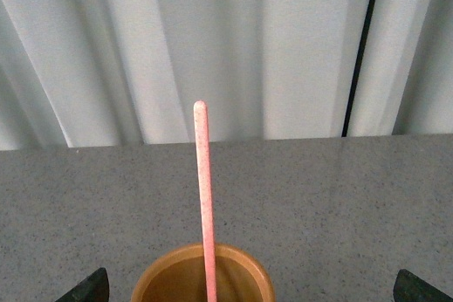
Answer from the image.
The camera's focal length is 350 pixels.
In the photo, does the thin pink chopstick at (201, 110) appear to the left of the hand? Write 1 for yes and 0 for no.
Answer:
1
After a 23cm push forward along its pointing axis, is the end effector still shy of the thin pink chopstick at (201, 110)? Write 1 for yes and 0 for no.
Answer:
0
